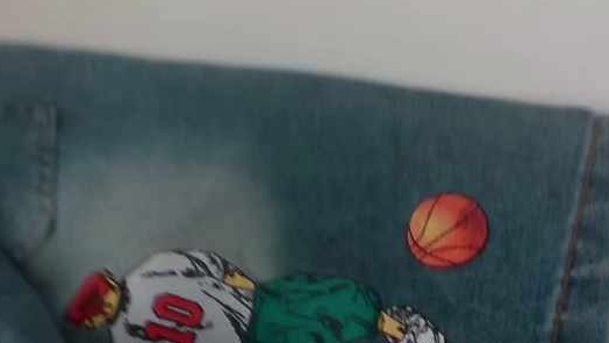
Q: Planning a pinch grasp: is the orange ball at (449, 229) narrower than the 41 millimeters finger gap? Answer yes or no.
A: Yes.
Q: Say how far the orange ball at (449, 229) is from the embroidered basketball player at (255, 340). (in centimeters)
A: About 8.3 centimeters.
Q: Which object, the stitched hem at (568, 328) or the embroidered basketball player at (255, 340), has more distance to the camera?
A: The embroidered basketball player.
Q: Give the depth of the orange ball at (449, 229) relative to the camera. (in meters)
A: About 0.245 meters.
